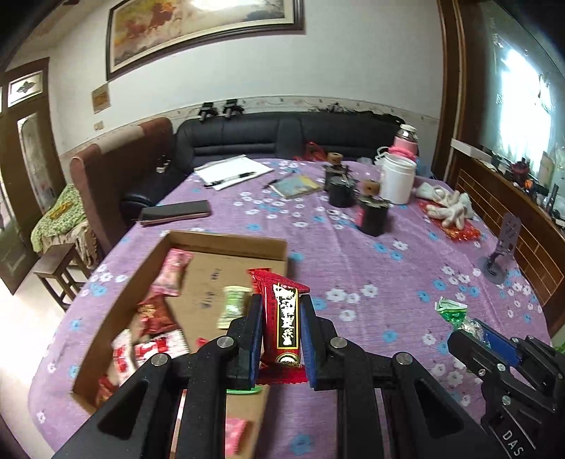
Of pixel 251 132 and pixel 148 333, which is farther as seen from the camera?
pixel 251 132

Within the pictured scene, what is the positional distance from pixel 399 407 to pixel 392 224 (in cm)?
40.2

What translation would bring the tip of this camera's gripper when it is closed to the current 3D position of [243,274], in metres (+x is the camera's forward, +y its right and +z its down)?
(0.176, -0.051, 0.009)

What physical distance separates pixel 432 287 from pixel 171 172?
1.603 metres

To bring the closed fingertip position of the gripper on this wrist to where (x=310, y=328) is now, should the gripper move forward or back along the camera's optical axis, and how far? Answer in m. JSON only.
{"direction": "back", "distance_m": 0.041}

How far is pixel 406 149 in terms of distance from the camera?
18.45 inches

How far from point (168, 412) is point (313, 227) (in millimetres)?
368

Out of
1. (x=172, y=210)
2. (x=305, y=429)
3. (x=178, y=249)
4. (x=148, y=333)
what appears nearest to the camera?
(x=305, y=429)

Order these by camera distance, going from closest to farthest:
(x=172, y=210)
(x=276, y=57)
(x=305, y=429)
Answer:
(x=305, y=429)
(x=172, y=210)
(x=276, y=57)

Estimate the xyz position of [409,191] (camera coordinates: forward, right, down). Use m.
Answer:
(0.450, 0.316, -0.125)

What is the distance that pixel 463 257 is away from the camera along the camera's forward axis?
29.9 cm

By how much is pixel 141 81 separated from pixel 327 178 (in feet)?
6.721

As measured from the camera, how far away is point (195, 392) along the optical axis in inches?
2.04

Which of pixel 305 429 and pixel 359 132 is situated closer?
pixel 305 429

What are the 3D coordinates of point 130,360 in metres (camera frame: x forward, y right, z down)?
(0.169, -0.162, 0.128)

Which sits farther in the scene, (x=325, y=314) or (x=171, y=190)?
(x=171, y=190)

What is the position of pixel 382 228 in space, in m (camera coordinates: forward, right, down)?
(0.367, 0.189, -0.028)

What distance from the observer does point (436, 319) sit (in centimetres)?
22.9

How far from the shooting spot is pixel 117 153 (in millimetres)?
991

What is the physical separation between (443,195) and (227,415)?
619mm

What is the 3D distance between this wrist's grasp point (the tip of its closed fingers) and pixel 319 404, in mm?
134

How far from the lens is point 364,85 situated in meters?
1.250

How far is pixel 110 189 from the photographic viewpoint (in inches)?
39.67

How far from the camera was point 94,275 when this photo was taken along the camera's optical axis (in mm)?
285

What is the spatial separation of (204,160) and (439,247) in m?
1.500

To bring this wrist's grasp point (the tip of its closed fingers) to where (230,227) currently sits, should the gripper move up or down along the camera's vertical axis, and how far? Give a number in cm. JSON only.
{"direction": "up", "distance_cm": 6.4}

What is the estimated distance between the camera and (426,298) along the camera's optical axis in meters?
0.259
